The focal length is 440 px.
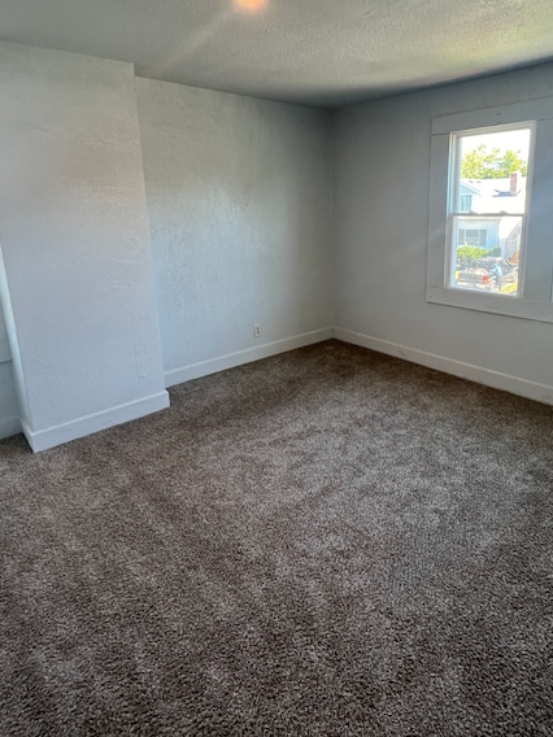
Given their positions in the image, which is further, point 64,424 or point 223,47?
point 64,424

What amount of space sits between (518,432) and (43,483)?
116 inches

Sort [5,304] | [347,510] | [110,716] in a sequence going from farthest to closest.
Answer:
[5,304]
[347,510]
[110,716]

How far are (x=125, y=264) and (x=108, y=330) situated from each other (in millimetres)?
476

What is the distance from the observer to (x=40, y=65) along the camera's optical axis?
251 cm

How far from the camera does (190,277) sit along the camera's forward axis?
3827 mm

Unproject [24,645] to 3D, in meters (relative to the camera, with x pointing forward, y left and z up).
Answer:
(1.87, 0.89, -0.96)

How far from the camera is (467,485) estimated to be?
2.49 meters

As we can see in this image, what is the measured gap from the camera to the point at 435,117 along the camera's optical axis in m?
3.33

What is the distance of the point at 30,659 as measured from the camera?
182 cm

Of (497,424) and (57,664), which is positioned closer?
(57,664)

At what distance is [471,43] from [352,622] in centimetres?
303

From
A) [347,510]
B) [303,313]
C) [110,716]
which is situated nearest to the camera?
[110,716]

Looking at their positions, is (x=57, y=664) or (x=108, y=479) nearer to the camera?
(x=57, y=664)

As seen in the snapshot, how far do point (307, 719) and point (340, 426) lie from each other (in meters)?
1.79

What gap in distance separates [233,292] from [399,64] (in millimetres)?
2340

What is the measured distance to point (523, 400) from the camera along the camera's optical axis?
3358 millimetres

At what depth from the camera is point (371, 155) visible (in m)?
3.95

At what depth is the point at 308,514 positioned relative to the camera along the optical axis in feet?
7.82

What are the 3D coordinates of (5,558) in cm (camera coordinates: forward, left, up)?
(228, 119, -81)

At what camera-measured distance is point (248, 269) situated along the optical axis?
13.7 ft

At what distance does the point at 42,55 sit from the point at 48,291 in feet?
4.64

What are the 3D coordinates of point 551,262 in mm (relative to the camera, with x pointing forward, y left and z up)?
(2956, -1995, 775)
